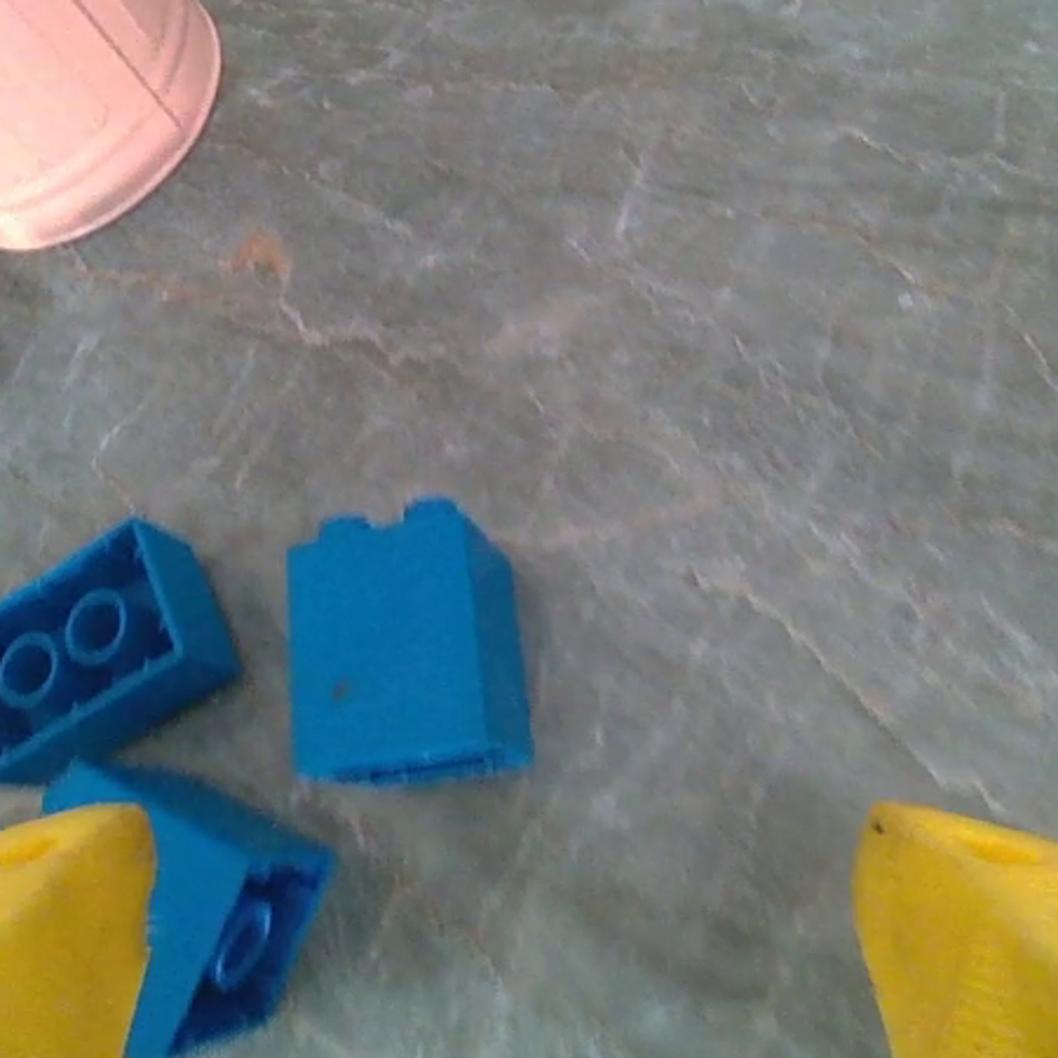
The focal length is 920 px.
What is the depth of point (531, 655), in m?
0.170
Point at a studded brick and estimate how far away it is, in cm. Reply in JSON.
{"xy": [90, 648], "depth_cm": 17.3}
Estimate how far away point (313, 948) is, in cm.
16.3
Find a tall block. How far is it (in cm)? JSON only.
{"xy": [407, 646], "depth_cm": 14.3}
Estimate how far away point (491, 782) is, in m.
0.164
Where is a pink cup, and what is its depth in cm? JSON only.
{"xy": [1, 66], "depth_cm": 19.7}
